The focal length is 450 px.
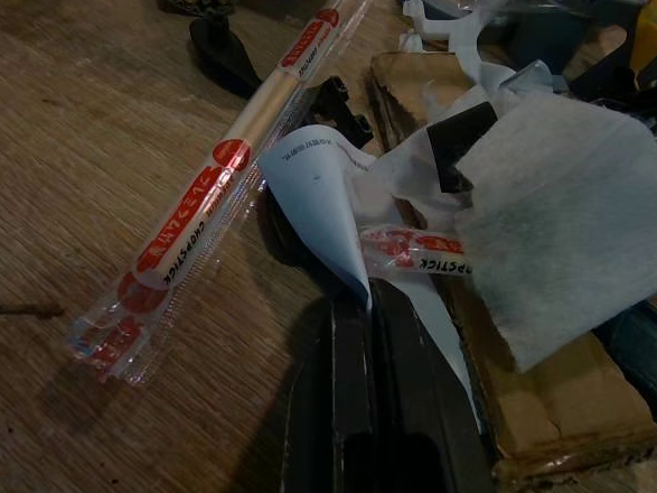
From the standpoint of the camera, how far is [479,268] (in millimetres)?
108

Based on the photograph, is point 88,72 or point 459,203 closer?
point 459,203

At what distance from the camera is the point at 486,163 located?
10.7cm

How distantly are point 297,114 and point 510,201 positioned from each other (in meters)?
0.07

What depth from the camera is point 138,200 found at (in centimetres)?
12.9

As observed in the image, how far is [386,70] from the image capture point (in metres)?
0.17

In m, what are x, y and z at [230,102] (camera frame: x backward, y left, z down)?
(-0.157, 0.034, -0.049)

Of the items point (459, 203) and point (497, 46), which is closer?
point (459, 203)

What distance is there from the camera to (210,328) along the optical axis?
0.367ft

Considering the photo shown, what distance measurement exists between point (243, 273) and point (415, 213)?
4.8cm

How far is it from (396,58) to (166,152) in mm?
93

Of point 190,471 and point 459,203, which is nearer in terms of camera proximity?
point 190,471

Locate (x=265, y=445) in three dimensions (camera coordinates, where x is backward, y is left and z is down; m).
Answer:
(-0.100, 0.013, 0.042)

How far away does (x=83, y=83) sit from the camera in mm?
149

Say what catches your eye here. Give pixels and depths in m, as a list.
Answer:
- chopstick wrapper (212, 198): 0.121 m

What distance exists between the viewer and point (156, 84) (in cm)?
15.5

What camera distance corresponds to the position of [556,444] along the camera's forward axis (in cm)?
9.8

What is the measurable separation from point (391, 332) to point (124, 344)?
0.06 meters
